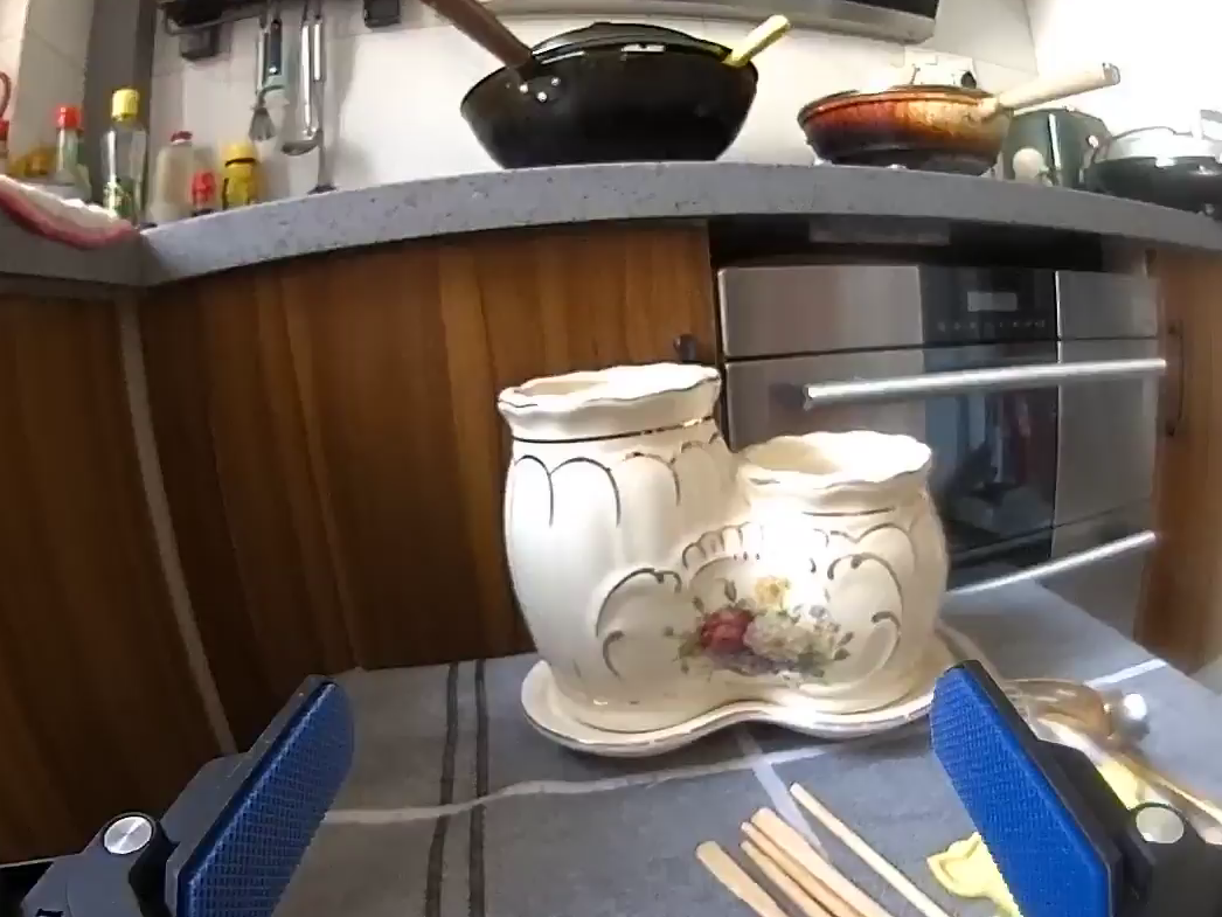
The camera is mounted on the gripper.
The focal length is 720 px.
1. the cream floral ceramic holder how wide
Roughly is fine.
16 cm
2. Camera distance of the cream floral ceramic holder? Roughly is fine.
25 cm
